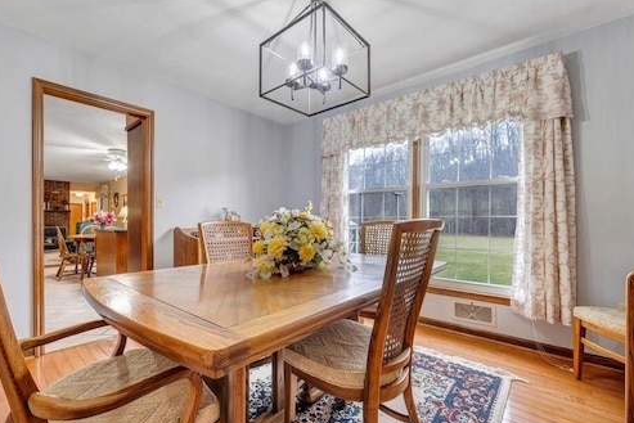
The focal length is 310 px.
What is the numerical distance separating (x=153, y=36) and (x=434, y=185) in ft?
9.29

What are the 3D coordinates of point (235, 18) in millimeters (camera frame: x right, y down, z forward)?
(-590, -1355, 2145)

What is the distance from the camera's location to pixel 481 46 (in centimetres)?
273

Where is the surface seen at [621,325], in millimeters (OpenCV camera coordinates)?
(1708, 659, 1961)

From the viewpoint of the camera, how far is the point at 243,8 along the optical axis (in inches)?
80.4

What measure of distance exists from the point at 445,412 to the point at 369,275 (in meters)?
0.91

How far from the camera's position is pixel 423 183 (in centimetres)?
330

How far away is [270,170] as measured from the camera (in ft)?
14.1

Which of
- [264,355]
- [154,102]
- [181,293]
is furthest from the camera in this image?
[154,102]

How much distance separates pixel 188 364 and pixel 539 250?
2.73m

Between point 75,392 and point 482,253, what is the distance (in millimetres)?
3103

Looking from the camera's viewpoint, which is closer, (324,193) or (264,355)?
(264,355)

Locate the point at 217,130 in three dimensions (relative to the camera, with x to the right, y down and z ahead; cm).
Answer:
(-121, -96, 358)

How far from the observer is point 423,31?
96.8 inches

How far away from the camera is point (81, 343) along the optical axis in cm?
237

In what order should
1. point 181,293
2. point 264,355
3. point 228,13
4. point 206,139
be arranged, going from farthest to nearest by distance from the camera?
point 206,139
point 228,13
point 181,293
point 264,355

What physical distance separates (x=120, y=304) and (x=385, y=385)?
1.01m

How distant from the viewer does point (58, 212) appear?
9.15 m

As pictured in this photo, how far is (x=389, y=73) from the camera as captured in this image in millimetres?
3140

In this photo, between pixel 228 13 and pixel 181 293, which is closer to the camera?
pixel 181 293

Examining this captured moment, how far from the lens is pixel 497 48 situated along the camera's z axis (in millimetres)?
2756

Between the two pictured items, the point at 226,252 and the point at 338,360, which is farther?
the point at 226,252

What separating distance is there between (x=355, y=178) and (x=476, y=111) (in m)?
1.39
